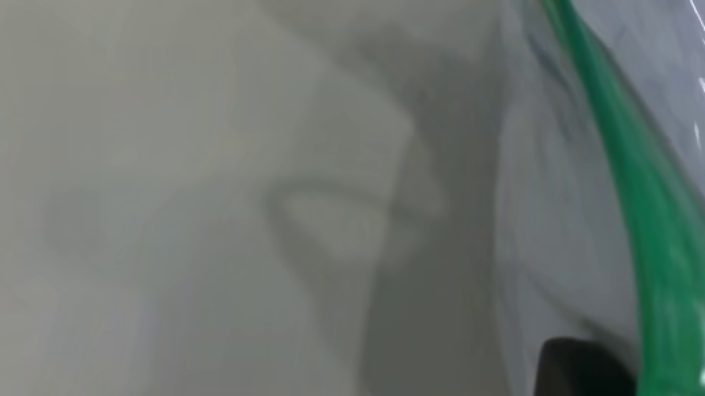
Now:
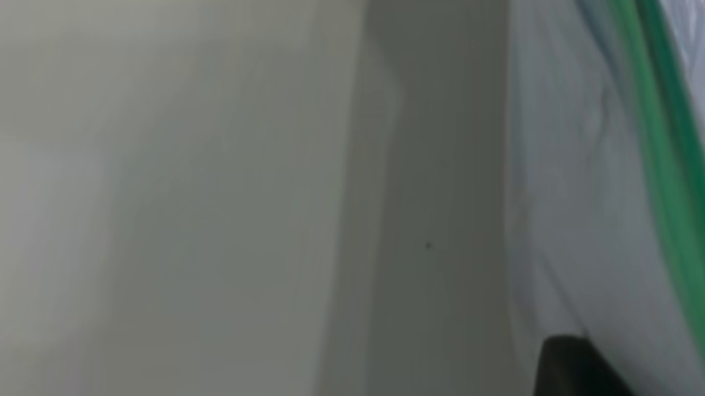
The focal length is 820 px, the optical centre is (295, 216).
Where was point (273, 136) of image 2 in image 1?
[273, 394]
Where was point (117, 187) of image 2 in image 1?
out of view
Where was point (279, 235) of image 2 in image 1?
out of view
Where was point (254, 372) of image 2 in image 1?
out of view
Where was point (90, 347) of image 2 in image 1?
out of view
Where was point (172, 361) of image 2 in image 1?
out of view
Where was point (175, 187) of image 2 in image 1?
out of view
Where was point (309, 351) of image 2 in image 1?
out of view
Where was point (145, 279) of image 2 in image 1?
out of view
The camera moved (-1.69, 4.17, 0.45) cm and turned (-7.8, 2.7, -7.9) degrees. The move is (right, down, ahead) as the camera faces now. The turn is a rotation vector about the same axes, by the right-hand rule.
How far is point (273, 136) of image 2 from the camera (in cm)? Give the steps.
Same point in image 1: (273, 394)
Lens distortion: small
Without the rotation = (273, 394) rotated by (7.8, -2.7, 7.9) degrees = (219, 273)
Shift in y = 273 - 136 = 137 px
Pixels from centre = 273 - 216 = 57 px
Depth = (focal length * move down - pixels from centre * move ahead) / shift = (820 * 4.17 - 57 * 0.45) / 137 = (3419.4 - 25.65) / 137 = 3393.75 / 137 = 24.8 cm
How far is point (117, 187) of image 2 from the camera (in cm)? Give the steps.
Same point in image 1: out of view, so can't triangulate
Depth by eye ~ 22.9 cm
